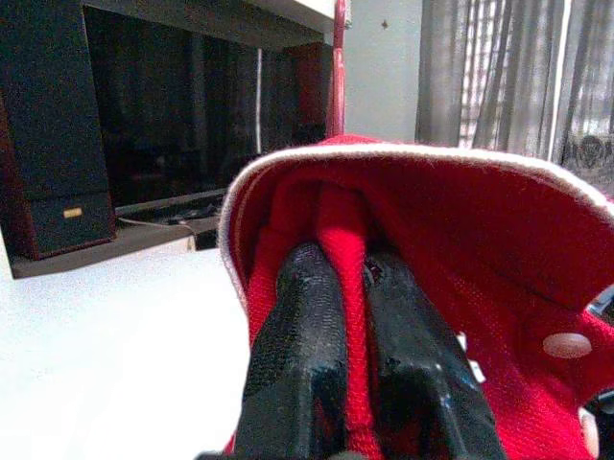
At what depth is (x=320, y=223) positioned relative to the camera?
8.1 centimetres

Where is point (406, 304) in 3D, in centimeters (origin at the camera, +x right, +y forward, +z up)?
(1.6, 6.4, -1.3)

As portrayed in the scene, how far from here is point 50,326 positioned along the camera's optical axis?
0.47 m

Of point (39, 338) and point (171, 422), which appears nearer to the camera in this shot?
point (171, 422)

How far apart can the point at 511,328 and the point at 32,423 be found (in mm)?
369

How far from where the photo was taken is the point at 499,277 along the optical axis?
0.301 ft

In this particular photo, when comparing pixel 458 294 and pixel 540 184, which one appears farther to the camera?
pixel 458 294

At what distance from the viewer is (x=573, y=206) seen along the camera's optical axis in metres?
0.07

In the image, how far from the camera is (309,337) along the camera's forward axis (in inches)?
2.29

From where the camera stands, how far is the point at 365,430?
0.06 m

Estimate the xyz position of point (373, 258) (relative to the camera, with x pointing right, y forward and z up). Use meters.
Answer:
(0.013, 0.077, -0.006)

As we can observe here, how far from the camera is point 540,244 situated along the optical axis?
0.265 feet

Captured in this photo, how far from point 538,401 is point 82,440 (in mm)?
323

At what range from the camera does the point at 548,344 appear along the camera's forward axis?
91 millimetres

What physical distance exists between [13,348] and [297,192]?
47.8 cm

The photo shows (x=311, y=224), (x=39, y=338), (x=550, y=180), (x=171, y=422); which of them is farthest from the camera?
(x=39, y=338)

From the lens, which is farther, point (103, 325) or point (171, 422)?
point (103, 325)

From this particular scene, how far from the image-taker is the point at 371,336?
0.205ft

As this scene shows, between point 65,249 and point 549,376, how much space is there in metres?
1.10

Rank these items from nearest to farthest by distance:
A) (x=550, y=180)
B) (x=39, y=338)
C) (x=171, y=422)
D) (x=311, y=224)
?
(x=550, y=180) < (x=311, y=224) < (x=171, y=422) < (x=39, y=338)

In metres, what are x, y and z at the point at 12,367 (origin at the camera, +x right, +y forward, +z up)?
(-0.293, 0.383, -0.138)

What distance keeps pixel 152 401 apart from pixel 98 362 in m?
0.10
